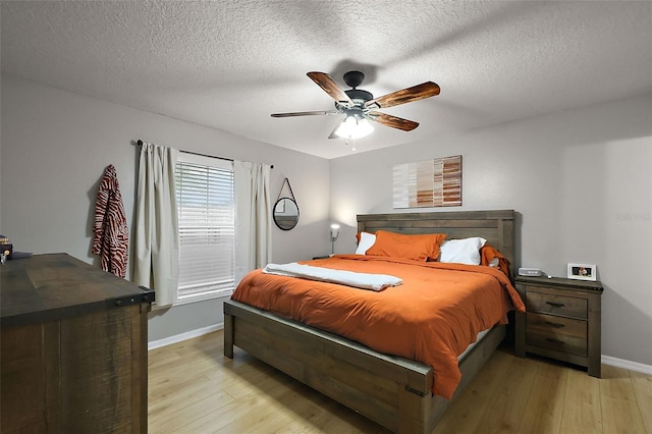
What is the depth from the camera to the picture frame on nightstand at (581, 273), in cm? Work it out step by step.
Edge pixels: (566, 270), (597, 273)
Real size across the view ≈ 28.4 cm
Apparent size = √((597 − 566)² + (273 − 270)²) = 31 px
Focal length ≈ 300 px
Depth = focal length × real size / apparent size = 300 × 28.4 / 31 = 274.8 cm
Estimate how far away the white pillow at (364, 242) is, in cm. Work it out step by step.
Edge pixels: (368, 232), (362, 254)
Real size across the view ≈ 31.4 cm
Apparent size = √((368 − 362)² + (254 − 232)²) = 23 px
Depth = focal length × real size / apparent size = 300 × 31.4 / 23 = 409.6 cm
